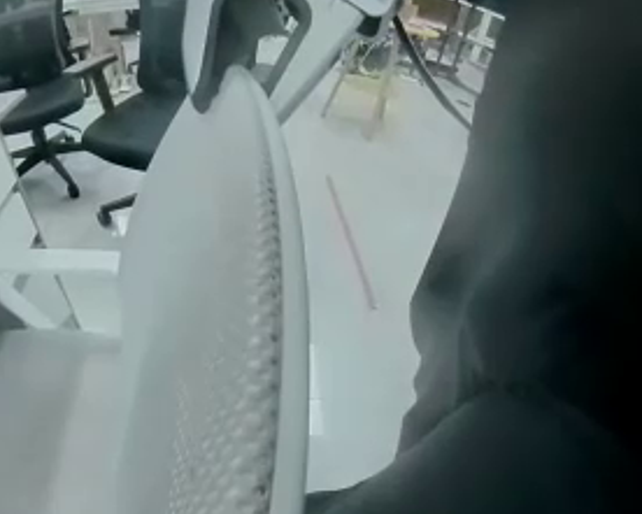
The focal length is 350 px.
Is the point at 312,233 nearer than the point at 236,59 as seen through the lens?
No

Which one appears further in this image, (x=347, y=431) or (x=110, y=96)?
(x=110, y=96)

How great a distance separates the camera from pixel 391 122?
2984 millimetres

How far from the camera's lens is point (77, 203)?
141.8cm

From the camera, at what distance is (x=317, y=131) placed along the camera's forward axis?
8.200ft

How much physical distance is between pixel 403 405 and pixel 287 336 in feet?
3.825

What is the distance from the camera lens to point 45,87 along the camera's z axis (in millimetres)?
1354

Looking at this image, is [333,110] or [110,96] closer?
[110,96]

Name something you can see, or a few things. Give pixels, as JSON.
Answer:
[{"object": "backrest", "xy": [215, 463]}]

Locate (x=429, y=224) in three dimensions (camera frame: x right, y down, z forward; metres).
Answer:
(0.557, -0.174, 1.970)

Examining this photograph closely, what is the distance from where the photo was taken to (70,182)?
1427 millimetres

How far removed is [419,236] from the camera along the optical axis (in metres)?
1.862

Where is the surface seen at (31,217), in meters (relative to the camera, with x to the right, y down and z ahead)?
(-0.666, -0.140, 0.667)

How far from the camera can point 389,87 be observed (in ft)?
9.026

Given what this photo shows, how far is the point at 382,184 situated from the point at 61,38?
1.846 metres

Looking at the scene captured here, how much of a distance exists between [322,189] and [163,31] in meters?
1.046

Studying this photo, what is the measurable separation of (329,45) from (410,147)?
2611 mm

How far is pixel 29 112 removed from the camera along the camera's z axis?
115.0 cm
